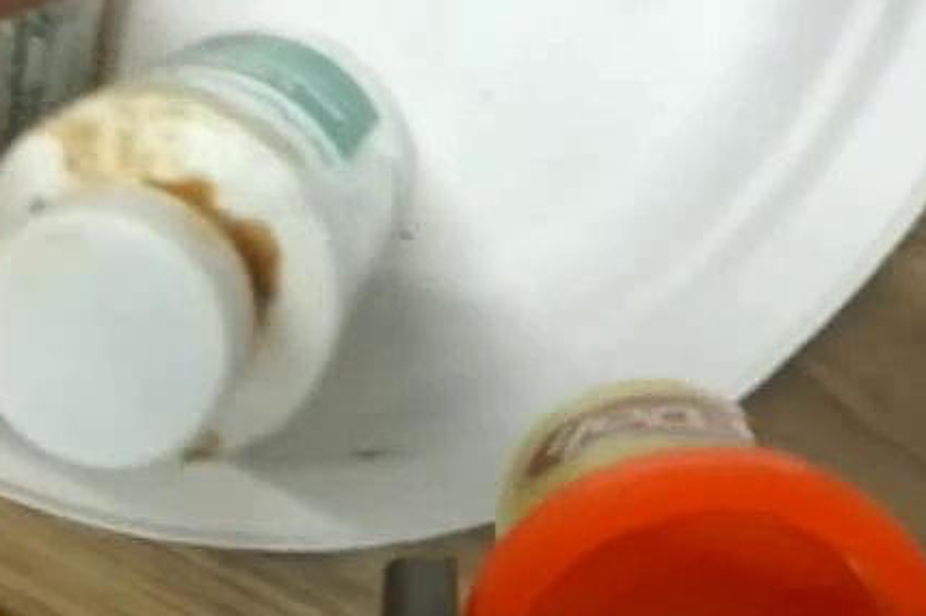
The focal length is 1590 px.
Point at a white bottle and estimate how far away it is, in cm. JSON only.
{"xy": [193, 206], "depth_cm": 16.7}
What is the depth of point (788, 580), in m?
0.155
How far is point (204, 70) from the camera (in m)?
0.185
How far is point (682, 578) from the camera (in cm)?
15.6
